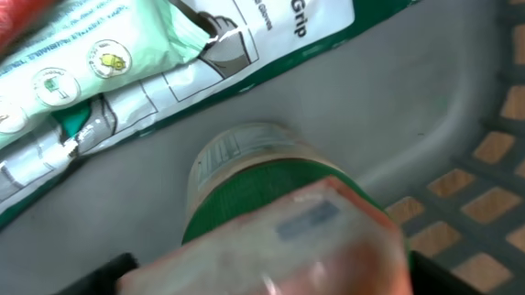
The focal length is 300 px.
How far sideways must you move the gripper to be aligned with the pale green sachet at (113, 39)? Answer: Left 5.0 centimetres
How far in front of the end effector tip, along its axis, is the pale green sachet? Answer: ~3.1 centimetres
